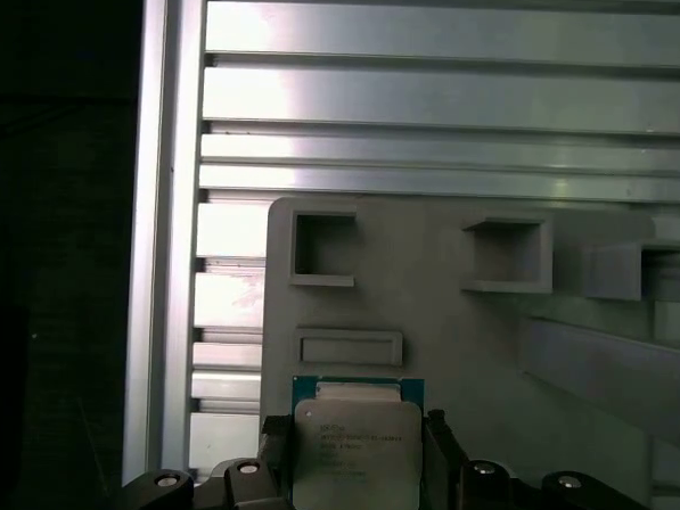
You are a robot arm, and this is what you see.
(1) In this picture, how far from the camera is the spot at pixel (665, 180)?
Solution: 0.264 m
(2) Find the distance between the spot at pixel (286, 229) and the camera.
Solution: 0.252 m
(3) Estimate how far from the lens the grey tray located at (457, 287) is.
Solution: 0.252 m
(4) Depth reading at the cpu located at (357, 467)?
Solution: 0.146 m
(5) distance camera the spot at pixel (541, 459)
Solution: 0.250 m
